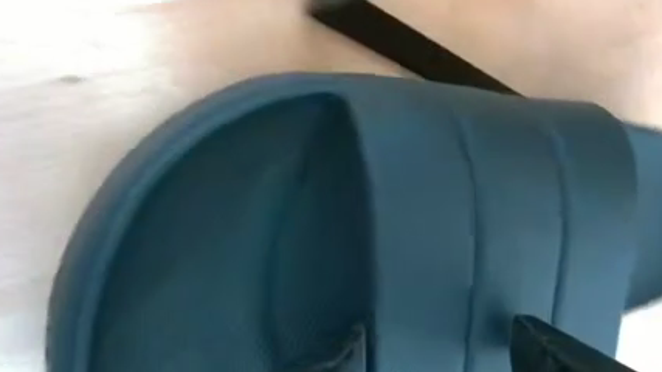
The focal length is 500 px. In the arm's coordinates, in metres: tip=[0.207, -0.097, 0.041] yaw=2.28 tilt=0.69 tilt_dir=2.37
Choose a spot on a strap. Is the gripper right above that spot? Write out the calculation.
Strap: at (468, 272)
Going straight down, the gripper lands at: (423, 333)
Gap right in the picture ≈ 0.013 m
Gap up in the picture ≈ 0.012 m
Picture right, in the arm's axes = (cos(yaw), sin(yaw)) = (cos(2.28), sin(2.28)) = (-0.651, 0.759)
Picture up, in the arm's axes = (-sin(yaw), cos(yaw)) = (-0.759, -0.651)
Move = gap right · picture right + gap up · picture up = 0.013 · (-0.651, 0.759) + 0.012 · (-0.759, -0.651) = (-0.018, 0.002) m
Target = tip + move = (0.207, -0.097) + (-0.018, 0.002) = (0.189, -0.095) m
Distance to move = √((-0.018)² + 0.002²) = 0.018 m
Lined up (within 0.02 m)? 0.018 < 0.02, so yes
